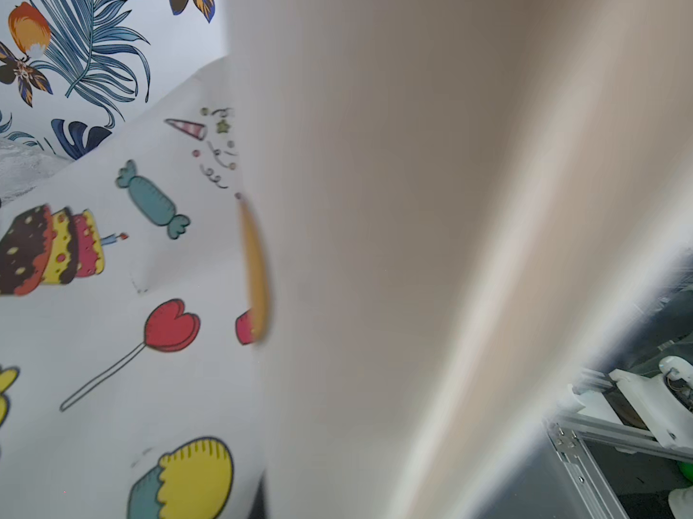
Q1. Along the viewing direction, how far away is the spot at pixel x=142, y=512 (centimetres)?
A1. 6.9

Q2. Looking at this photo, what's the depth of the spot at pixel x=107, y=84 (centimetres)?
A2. 58.8

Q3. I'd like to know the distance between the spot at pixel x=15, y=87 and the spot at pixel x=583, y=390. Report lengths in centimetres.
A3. 135.5

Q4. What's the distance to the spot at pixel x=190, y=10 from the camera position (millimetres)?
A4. 532

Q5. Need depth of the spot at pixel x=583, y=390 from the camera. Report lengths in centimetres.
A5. 78.3

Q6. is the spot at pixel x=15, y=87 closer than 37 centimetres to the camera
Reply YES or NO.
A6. NO

